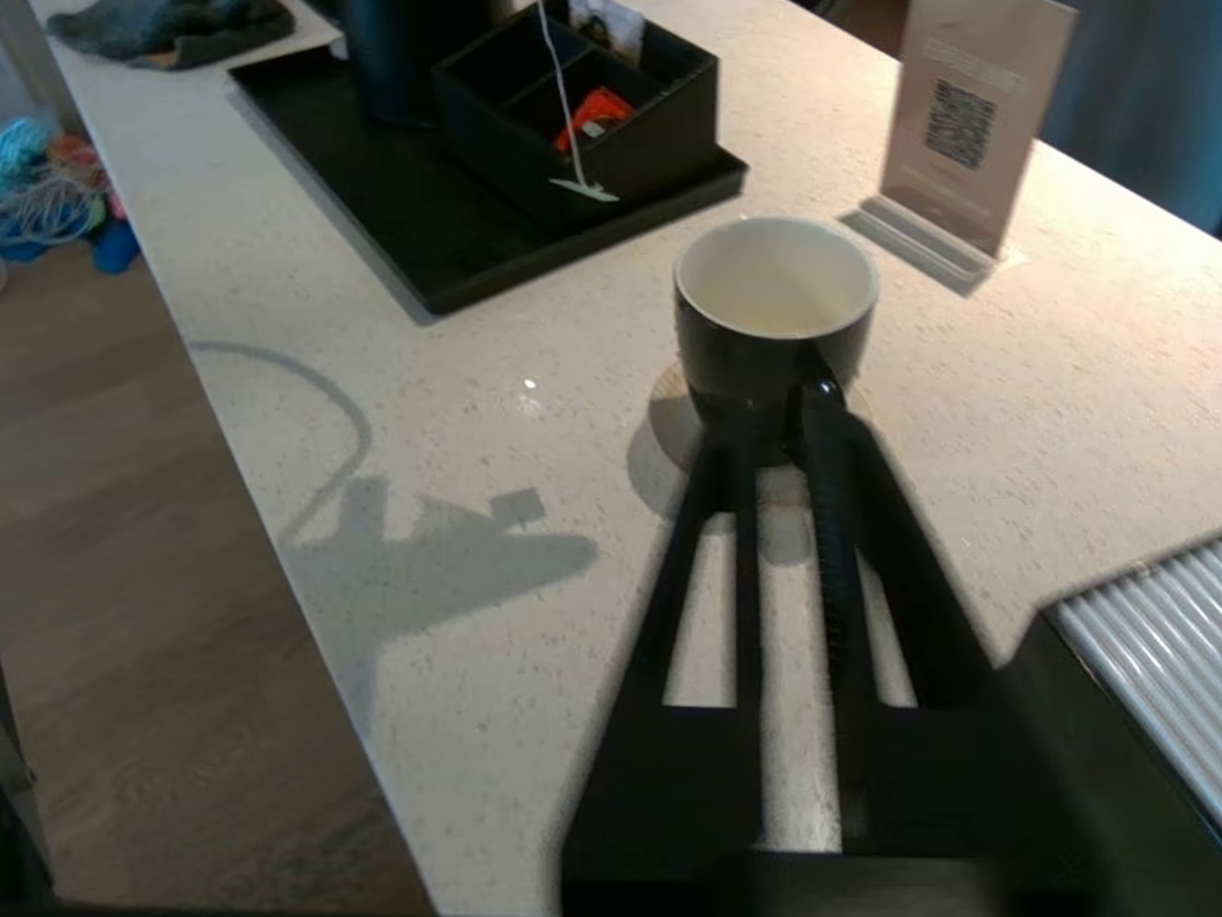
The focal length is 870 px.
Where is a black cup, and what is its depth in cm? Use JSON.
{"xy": [774, 277], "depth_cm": 41.8}
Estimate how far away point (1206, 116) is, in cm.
156.6
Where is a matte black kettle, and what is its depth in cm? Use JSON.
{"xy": [415, 18], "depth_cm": 59.4}
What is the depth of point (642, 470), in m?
0.437
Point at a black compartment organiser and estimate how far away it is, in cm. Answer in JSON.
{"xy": [492, 135], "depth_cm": 56.2}
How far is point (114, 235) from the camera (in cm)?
195.8
